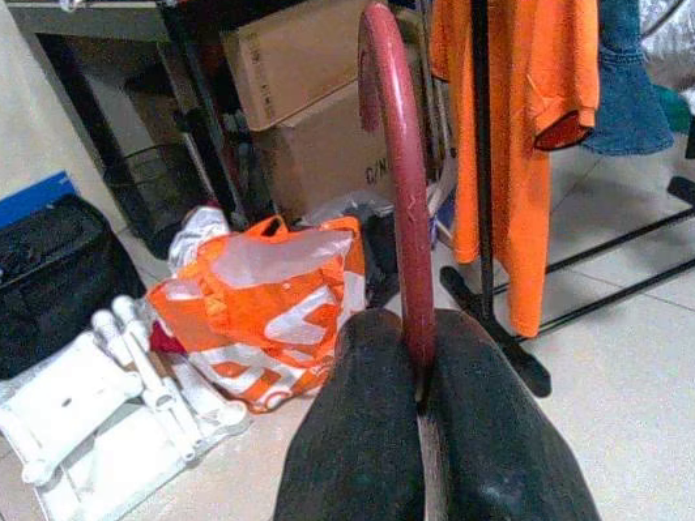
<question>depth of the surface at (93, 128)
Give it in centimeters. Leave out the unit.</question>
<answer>132.7</answer>
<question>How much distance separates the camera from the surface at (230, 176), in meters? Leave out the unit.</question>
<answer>1.000</answer>
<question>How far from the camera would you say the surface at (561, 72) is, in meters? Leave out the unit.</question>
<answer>0.594</answer>
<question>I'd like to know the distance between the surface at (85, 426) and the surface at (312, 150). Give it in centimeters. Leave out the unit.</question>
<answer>66.6</answer>
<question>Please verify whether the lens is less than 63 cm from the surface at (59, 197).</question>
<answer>no</answer>
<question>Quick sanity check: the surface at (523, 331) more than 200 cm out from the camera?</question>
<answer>no</answer>
